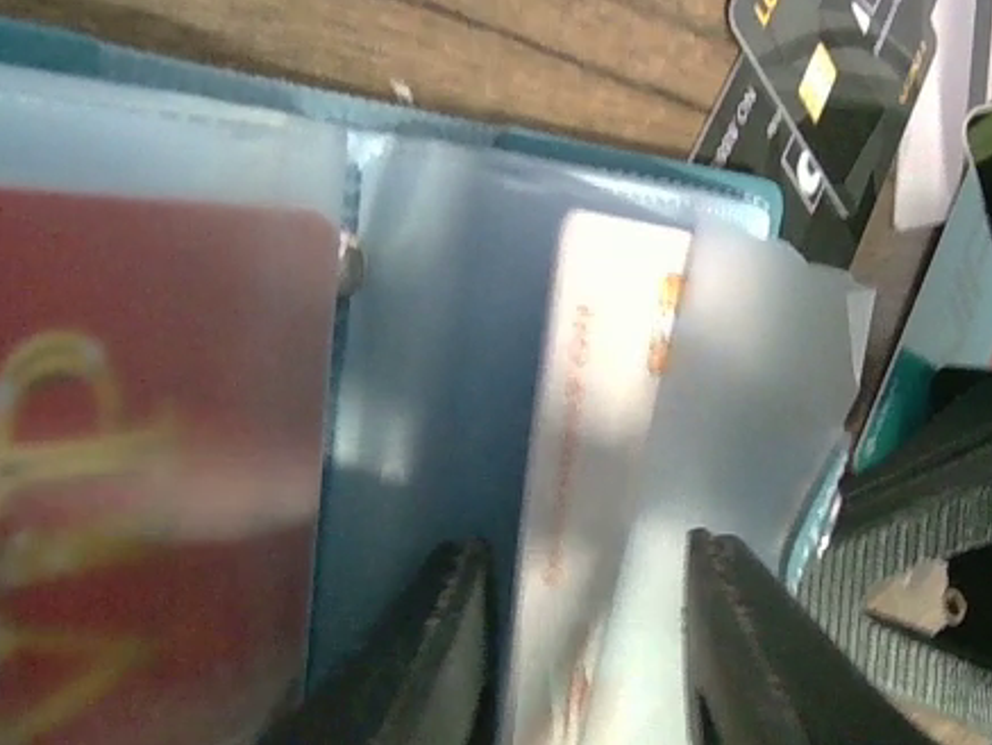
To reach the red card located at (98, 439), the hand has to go left.
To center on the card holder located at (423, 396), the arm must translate left.
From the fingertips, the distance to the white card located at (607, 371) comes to 0.025 m.
